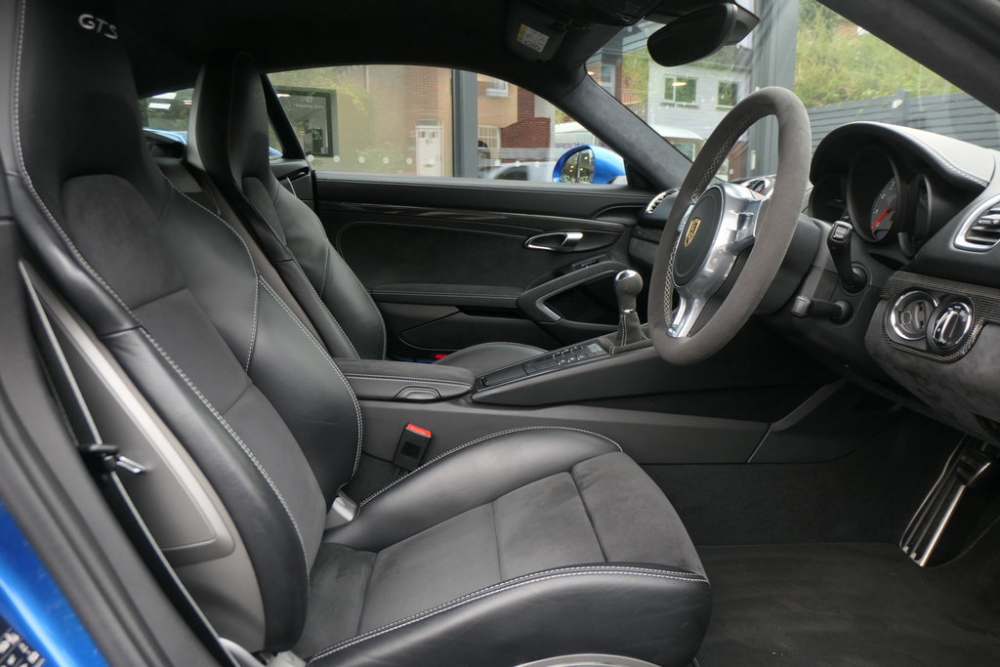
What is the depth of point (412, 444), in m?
1.14
